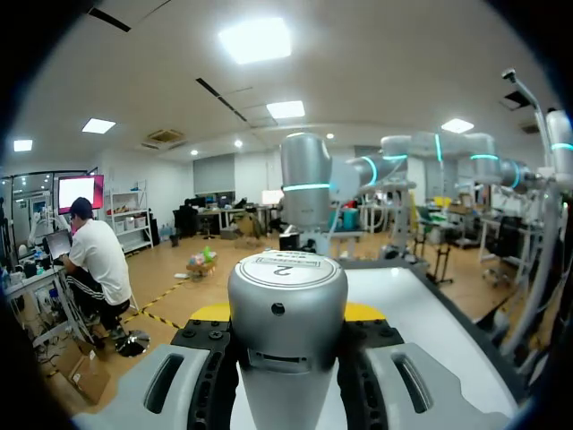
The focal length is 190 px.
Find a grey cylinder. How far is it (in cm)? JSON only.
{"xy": [305, 159], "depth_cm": 35.5}
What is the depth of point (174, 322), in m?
1.36
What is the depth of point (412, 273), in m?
0.63
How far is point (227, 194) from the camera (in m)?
5.32
